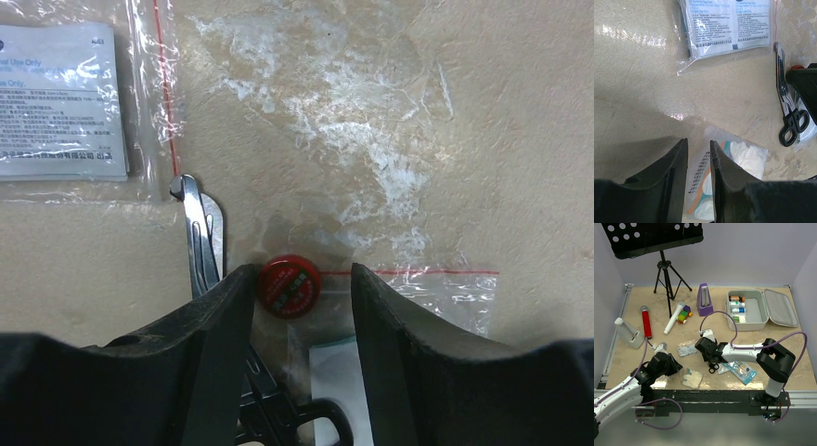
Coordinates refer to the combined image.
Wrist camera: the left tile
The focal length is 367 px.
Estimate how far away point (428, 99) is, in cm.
14.0
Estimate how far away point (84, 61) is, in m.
0.120
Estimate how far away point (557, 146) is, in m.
0.148
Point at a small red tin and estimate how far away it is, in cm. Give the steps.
Pixel: (289, 285)
Endpoints: (289, 254), (289, 318)
Span in the image = 318 - 254 = 64 px
Actual span ≈ 2.7 cm
Depth = focal length × actual span / span in the image = 367 × 2.7 / 64 = 15.5 cm
